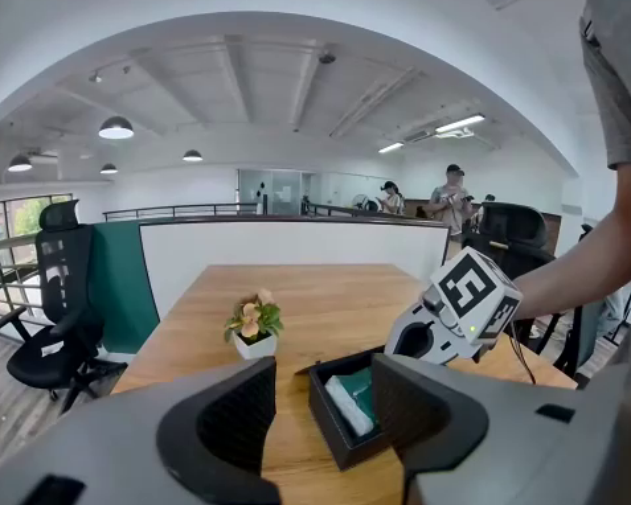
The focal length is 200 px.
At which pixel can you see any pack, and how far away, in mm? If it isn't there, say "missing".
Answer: (356,398), 205 mm
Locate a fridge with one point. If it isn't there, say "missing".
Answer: missing
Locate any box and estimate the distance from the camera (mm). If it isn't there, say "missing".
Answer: (330,418), 203 mm
